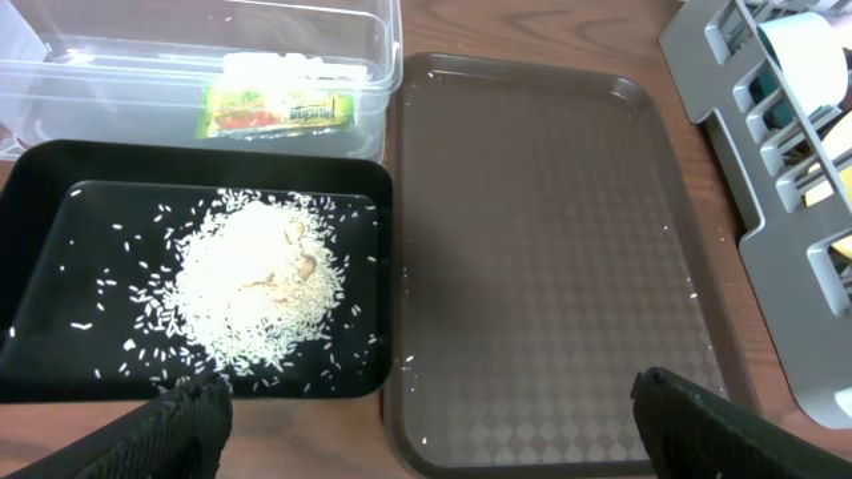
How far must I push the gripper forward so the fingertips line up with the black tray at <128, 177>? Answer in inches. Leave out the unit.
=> 10.5
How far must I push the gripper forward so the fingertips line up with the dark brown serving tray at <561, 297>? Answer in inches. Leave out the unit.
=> 9.5
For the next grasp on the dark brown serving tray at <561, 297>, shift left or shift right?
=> right
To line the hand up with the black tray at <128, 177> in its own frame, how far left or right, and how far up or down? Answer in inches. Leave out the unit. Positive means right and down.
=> [-9.7, 1.4]
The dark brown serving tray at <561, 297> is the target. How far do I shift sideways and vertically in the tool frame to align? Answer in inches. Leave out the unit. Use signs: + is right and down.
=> [4.5, 5.3]
